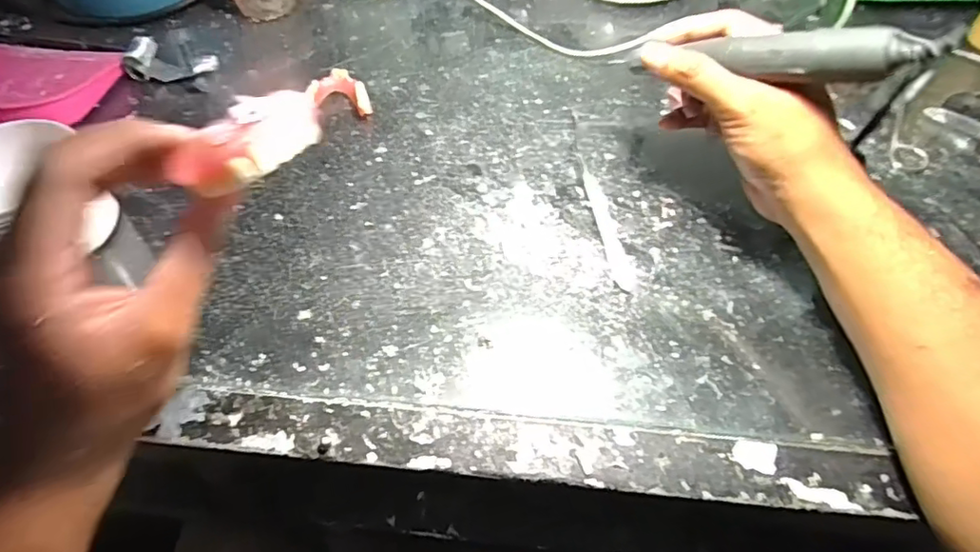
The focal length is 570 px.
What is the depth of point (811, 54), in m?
0.304
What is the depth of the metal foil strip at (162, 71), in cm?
50.9
